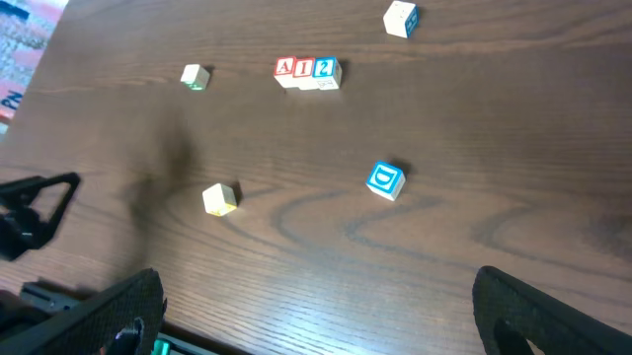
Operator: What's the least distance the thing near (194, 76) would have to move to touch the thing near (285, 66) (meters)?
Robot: 0.149 meters
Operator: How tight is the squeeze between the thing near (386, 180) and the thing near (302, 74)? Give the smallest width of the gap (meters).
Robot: 0.154 meters
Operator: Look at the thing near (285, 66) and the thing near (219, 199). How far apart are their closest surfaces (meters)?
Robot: 0.163 meters
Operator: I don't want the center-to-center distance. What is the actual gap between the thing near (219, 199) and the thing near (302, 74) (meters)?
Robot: 0.168 meters
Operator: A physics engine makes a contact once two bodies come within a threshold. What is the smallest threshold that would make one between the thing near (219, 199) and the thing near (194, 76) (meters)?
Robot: 0.197 meters
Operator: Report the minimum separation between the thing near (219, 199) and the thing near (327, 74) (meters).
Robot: 0.182 meters
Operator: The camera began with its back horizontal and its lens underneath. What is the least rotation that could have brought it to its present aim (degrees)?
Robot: 29°
